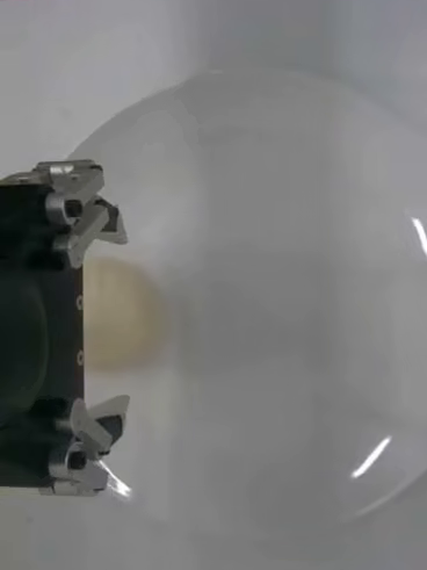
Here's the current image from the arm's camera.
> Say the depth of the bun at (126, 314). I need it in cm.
Around 27.5 centimetres.
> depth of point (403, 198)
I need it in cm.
Around 25.3 centimetres.
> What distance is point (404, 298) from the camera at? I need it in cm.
Around 25.7 centimetres.
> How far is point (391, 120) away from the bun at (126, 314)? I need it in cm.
Around 22.1 centimetres.
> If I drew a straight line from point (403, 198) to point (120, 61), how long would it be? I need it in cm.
Around 21.6 centimetres.
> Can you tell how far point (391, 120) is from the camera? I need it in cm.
Around 25.9 centimetres.
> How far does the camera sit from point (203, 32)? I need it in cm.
Around 27.5 centimetres.
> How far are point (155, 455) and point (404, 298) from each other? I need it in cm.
Around 20.5 centimetres.
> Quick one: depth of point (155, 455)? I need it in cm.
Around 27.0 centimetres.
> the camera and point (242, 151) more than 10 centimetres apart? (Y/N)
Y.
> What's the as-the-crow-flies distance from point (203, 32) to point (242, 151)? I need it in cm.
Around 9.0 centimetres.
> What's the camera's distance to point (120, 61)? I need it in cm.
Around 27.9 centimetres.
